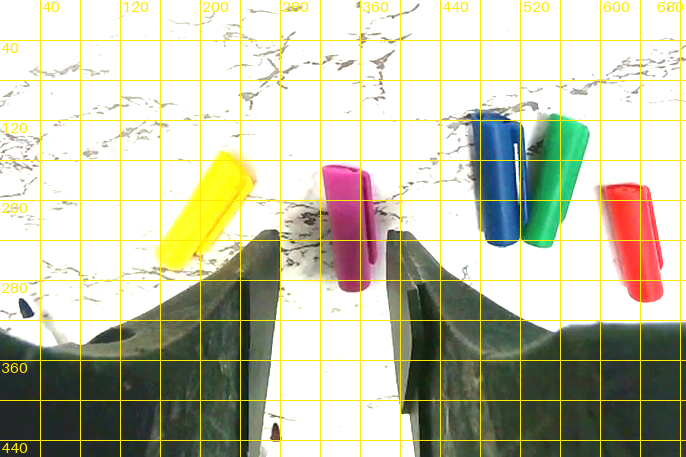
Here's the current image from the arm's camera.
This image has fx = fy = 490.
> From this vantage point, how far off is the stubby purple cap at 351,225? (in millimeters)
154 millimetres
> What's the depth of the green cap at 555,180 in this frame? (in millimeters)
149 millimetres
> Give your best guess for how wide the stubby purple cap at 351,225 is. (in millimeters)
14 millimetres
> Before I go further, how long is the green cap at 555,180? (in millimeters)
40 millimetres
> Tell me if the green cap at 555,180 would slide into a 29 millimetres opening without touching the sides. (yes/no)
yes
